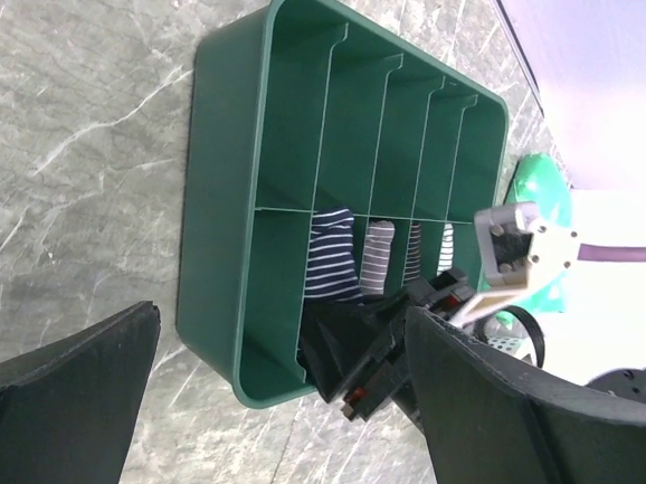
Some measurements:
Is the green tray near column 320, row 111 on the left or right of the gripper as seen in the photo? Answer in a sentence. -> To center on the green tray near column 320, row 111, the arm must translate right.
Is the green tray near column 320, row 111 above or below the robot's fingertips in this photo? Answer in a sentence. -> The green tray near column 320, row 111 appears above the robot's fingertips in the photo.
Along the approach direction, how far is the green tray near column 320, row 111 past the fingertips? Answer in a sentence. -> The fingertips would draw even with the green tray near column 320, row 111 after a forward move of 15.7 centimetres.
